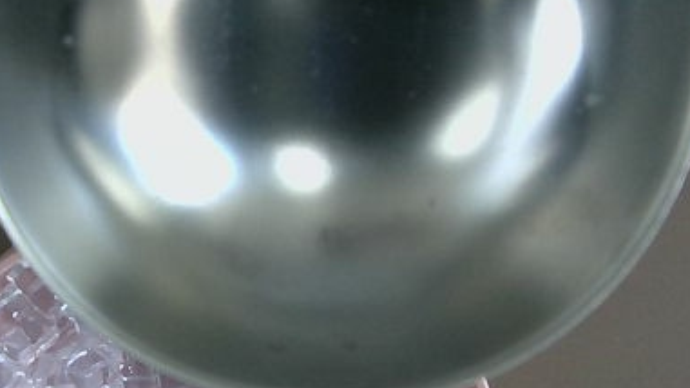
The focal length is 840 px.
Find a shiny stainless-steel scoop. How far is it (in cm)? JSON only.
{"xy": [334, 93], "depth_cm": 11.1}
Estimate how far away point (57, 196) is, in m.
0.10
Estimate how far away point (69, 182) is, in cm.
10.2
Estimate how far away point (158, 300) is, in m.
0.10
